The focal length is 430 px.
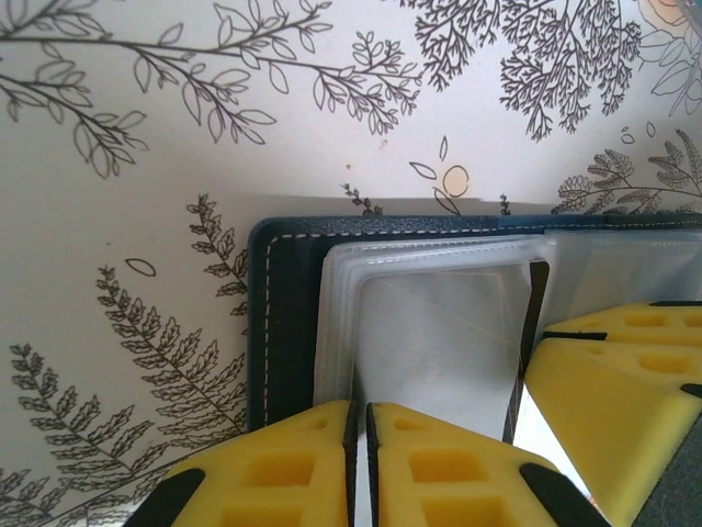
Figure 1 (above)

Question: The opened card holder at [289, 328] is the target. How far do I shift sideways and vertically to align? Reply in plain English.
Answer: Just 1.5 centimetres left and 2.3 centimetres up.

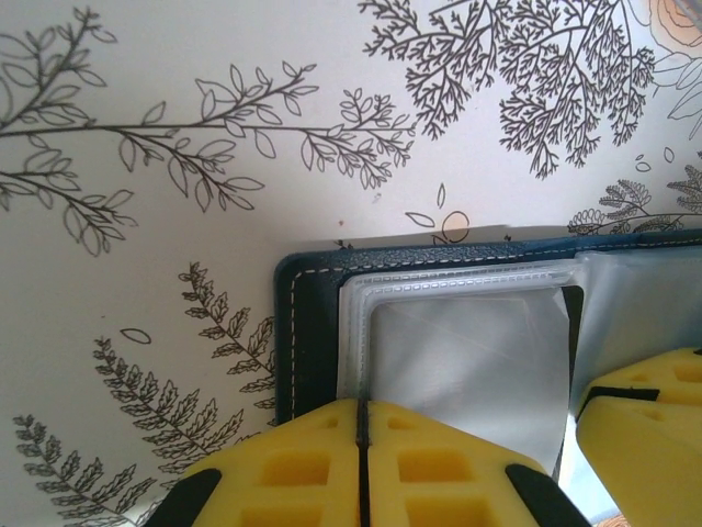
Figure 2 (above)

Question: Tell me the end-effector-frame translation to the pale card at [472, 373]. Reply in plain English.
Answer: 2.7 centimetres right, 0.3 centimetres up and 1.2 centimetres forward, relative to the hand.

